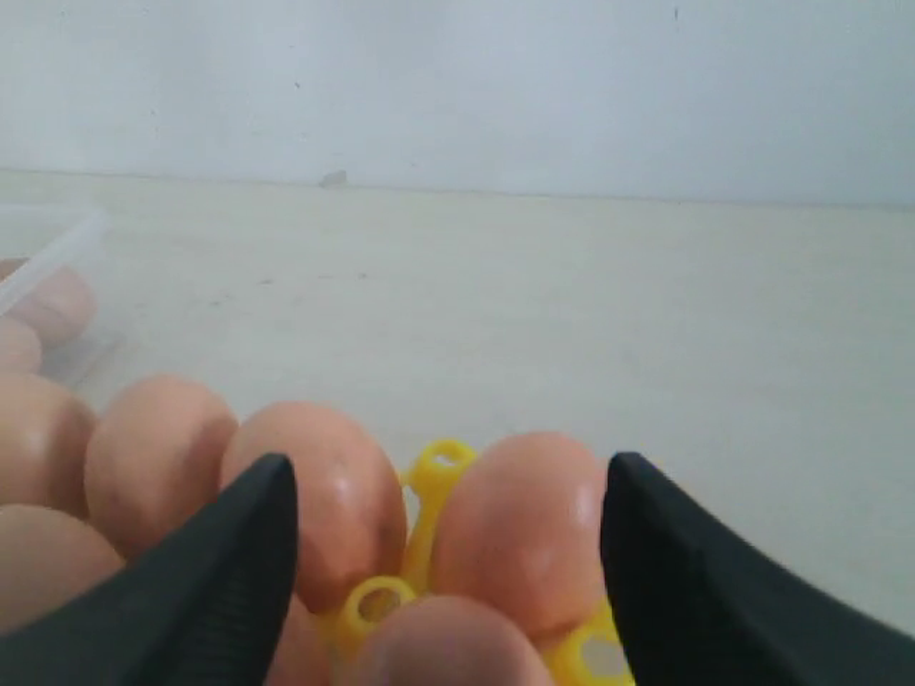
<question>How much lateral travel brings the tool tip in line with the brown egg near (350, 499) in centimetres?</question>
<answer>The left-right offset of the brown egg near (350, 499) with respect to the end effector is 2.4 centimeters left.</answer>
<question>How far ahead, along the approach direction, is the brown egg near (350, 499) from the gripper fingers in centimetres?</question>
<answer>In the pointing direction, the distance still to close between the jaws and the brown egg near (350, 499) is 3.9 centimeters.</answer>
